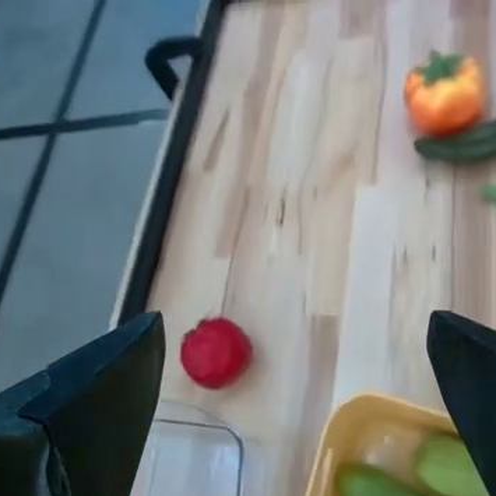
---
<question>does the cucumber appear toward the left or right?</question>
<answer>right</answer>
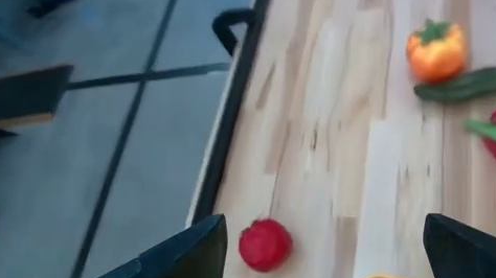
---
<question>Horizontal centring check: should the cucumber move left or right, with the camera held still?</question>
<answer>left</answer>
